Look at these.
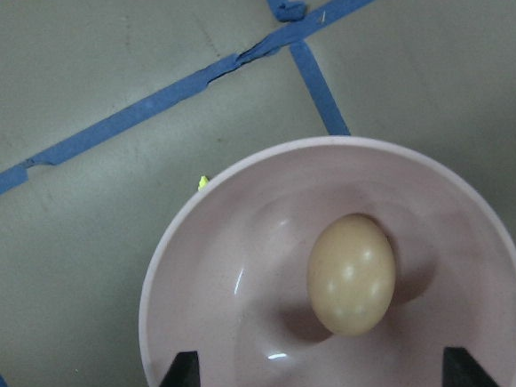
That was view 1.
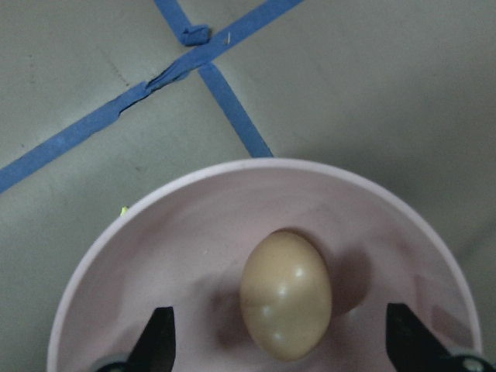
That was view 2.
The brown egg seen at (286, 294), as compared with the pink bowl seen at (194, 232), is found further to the right in the image.
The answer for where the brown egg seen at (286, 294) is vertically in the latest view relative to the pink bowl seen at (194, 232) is down.
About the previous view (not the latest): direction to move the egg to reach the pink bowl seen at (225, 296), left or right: left
